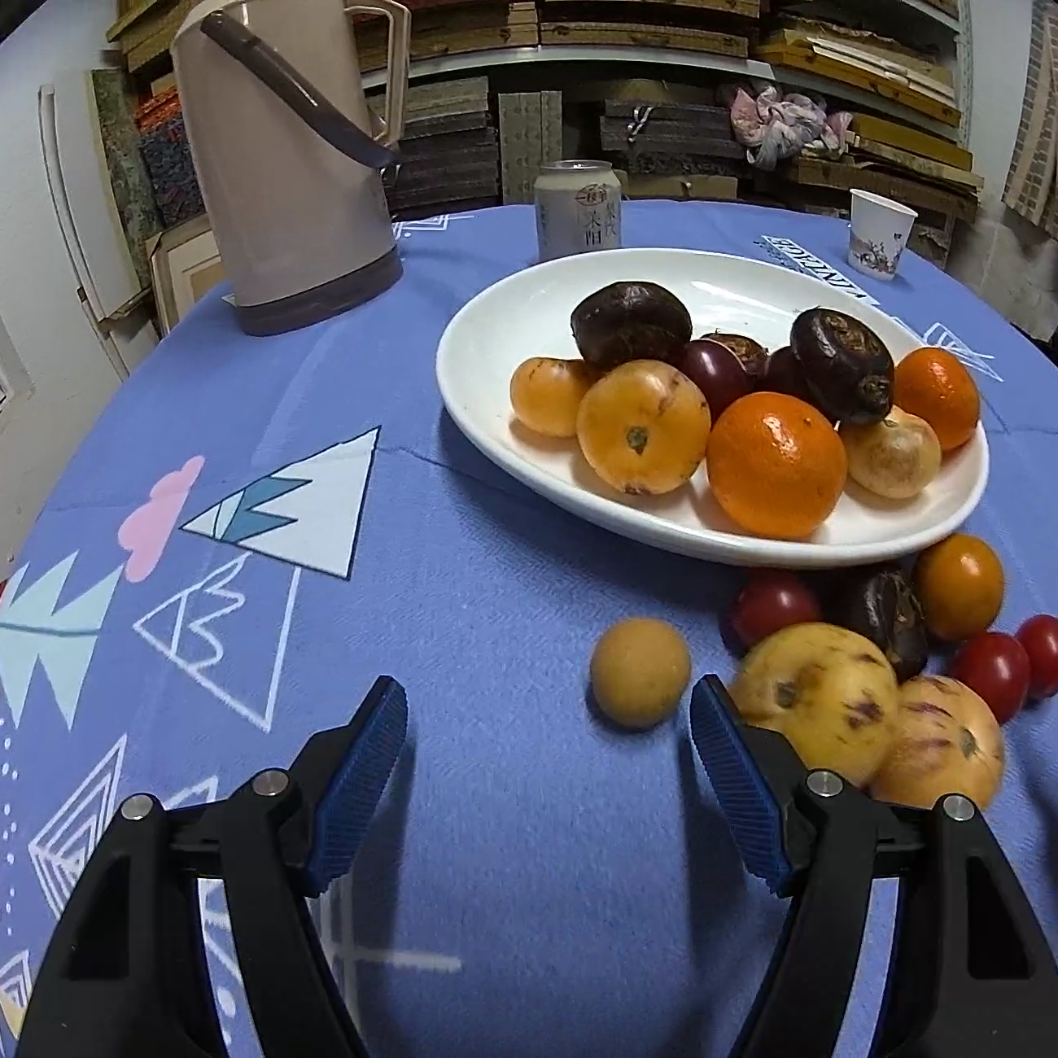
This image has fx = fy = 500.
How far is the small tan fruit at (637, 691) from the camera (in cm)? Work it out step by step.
Physical span ≈ 3.1 cm
Edges: (633, 733), (645, 617)
Span in the image = √((645 − 633)² + (733 − 617)²) = 117 px
Depth = focal length × physical span / span in the image = 500 × 3.1 / 117 = 13.2 cm
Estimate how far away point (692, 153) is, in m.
0.961
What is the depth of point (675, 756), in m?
0.126
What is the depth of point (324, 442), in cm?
22.6
